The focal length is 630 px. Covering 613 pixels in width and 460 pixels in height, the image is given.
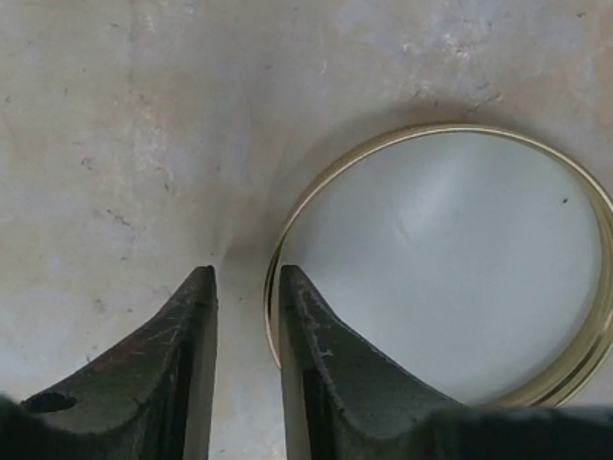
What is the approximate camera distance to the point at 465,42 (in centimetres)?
13.7

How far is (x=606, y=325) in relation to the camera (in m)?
0.163

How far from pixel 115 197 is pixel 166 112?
0.024 m

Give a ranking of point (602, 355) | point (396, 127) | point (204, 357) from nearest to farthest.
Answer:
point (204, 357) → point (396, 127) → point (602, 355)

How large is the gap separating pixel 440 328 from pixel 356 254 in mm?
31

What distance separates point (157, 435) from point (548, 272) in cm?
11.9

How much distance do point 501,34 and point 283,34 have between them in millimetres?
47

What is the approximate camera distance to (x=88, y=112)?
0.139 meters

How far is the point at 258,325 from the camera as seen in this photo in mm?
164

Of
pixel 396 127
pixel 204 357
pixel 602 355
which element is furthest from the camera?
pixel 602 355

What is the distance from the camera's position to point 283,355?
0.149 meters

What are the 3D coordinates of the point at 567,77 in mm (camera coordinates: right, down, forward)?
(58, -34, 142)

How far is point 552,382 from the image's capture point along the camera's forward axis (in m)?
0.171

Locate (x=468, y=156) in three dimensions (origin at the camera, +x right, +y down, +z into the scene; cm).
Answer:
(3.6, -1.7, 14.5)

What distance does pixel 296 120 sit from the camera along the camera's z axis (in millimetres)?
142

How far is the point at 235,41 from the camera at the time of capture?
5.30 inches

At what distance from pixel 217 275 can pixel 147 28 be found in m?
0.062

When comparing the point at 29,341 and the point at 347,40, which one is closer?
the point at 347,40

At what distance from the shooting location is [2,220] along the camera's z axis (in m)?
0.149

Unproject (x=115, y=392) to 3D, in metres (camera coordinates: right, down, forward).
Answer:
(-0.023, 0.020, 0.077)

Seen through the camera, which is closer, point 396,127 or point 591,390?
point 396,127
